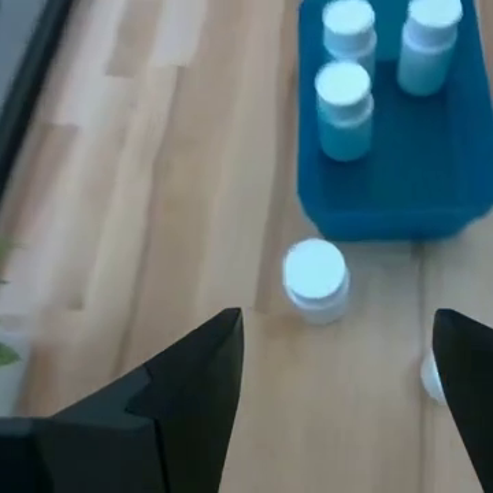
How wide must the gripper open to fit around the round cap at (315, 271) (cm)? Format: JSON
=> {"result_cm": 3.5}
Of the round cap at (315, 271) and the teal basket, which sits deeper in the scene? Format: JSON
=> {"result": "teal basket"}
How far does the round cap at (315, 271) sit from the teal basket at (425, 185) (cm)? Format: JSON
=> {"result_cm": 13.7}
